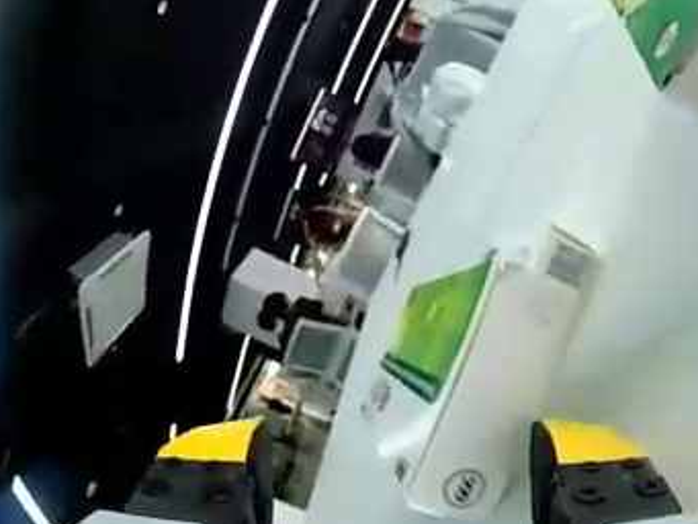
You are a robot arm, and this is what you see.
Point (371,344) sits 0.79m from the camera.
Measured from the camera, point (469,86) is 1.17m away.
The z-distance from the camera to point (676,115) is 0.14m.
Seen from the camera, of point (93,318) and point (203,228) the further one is point (203,228).
